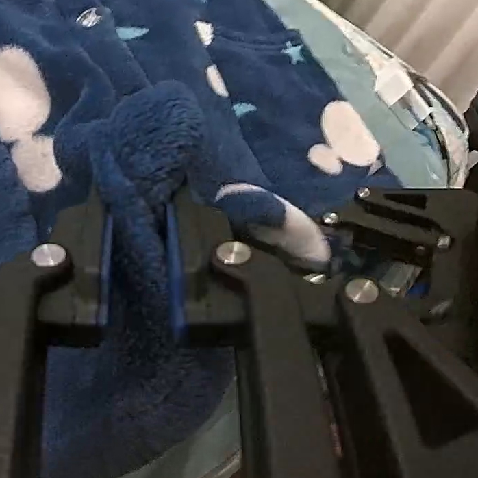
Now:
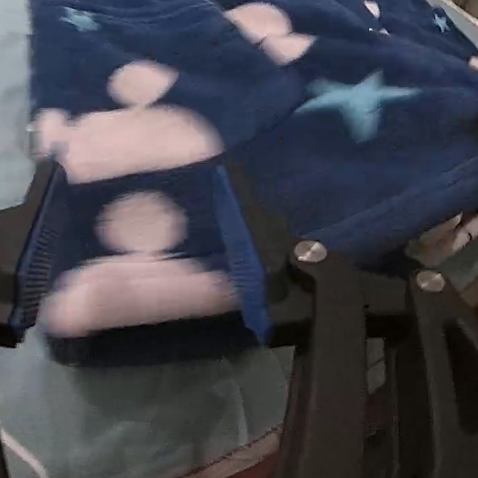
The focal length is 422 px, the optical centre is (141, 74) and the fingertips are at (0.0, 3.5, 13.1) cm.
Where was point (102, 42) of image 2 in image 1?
out of view
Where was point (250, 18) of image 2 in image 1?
[5, 77]
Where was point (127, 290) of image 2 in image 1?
out of view
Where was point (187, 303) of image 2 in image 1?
out of view
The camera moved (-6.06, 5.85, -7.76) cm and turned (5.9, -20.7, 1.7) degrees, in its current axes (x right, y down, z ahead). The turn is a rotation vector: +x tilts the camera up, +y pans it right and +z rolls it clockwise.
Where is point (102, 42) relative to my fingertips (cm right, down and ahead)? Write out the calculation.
Same point in image 1: out of view, so can't triangulate
Depth ≈ 24.0 cm
Right of the camera = (x - centre x) · depth / focal length = (102 - 141) · 24.0 / 422 = -2.2 cm
Down from the camera = (y - centre y) · depth / focal length = (42 - 74) · 24.0 / 422 = -1.8 cm
Offset = (right, down, depth) - fingertips = (-2.2, -1.8, 24.0) - (0.0, 3.5, 13.1) = (-2.2, -5.3, 10.9) cm
Would closing now pinch that exact spot? no
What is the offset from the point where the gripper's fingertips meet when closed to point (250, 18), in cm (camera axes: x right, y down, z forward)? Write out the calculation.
Same point in image 1: (5, 77)
Lens distortion: small
With the camera's turn undone = (5, 77) rotated by (-5.9, 20.7, -1.7) degrees = (162, 122)
Parallax in y = 122 - 18 = 104 px
Pixels from centre = 122 - 74 = 48 px
Depth = (focal length · move down - pixels from centre · move ahead) / parallax = (422 · 5.85 - 48 · (-7.76)) / 104 = (2468.7 - (-372.48)) / 104 = 2841.18 / 104 = 27.3 cm
Right of the camera ≈ 7.3 cm
Down from the camera ≈ -3.7 cm
Offset = (right, down, depth) - fingertips = (7.3, -3.7, 27.3) - (0.0, 3.5, 13.1) = (7.3, -7.2, 14.2) cm
Would closing now pinch that exact spot? no
